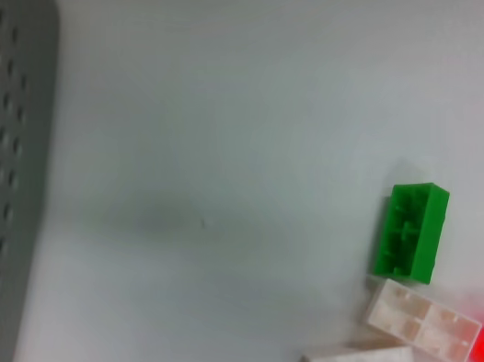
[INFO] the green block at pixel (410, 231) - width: 2 cm
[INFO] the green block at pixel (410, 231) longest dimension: 3 cm
